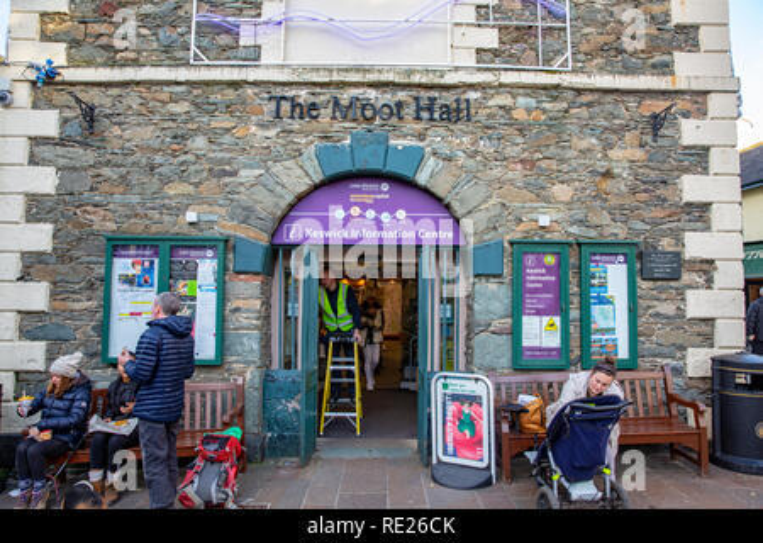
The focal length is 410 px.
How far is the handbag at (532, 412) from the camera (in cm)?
407.4
